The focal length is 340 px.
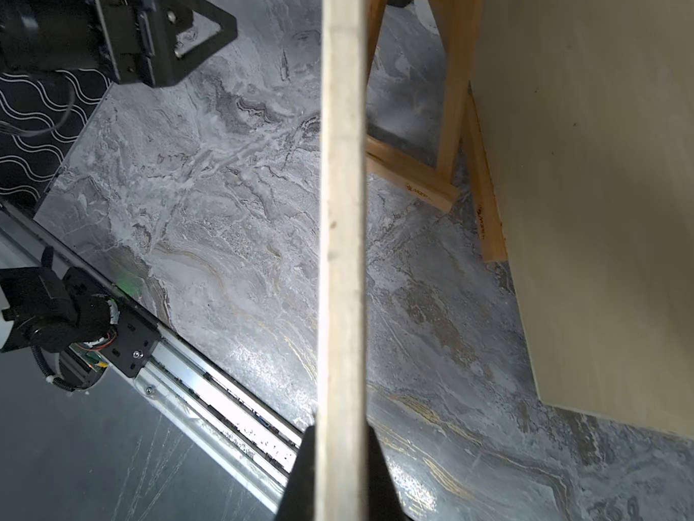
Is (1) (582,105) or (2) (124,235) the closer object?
(1) (582,105)

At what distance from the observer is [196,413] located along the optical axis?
0.465 m

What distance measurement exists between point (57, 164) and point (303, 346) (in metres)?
0.589

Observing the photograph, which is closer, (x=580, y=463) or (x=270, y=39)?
(x=580, y=463)

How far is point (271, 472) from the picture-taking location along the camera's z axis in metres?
0.437

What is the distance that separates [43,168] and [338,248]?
0.797m

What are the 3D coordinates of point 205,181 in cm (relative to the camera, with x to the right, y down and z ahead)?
(-22.1, -11.5, 52.8)

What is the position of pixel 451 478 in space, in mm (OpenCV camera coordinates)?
(121, 235, 401)

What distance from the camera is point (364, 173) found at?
0.068m

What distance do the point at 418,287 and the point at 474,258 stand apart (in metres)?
0.078

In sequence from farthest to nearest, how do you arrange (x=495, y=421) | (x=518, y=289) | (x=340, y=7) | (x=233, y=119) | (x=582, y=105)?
1. (x=233, y=119)
2. (x=495, y=421)
3. (x=518, y=289)
4. (x=582, y=105)
5. (x=340, y=7)

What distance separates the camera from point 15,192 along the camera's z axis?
600mm

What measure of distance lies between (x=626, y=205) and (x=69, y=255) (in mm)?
724

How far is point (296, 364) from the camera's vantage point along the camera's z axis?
455 millimetres

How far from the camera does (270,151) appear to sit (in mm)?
516

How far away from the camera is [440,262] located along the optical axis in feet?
1.458

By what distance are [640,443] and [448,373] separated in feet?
0.680

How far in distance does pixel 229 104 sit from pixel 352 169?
0.557 metres

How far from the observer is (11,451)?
1.659 feet

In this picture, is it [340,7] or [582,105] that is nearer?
[340,7]

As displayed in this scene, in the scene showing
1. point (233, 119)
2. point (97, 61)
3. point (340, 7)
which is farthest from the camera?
point (233, 119)

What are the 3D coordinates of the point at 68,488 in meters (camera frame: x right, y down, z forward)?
(-0.388, 0.296, 0.480)

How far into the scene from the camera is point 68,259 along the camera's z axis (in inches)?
21.69
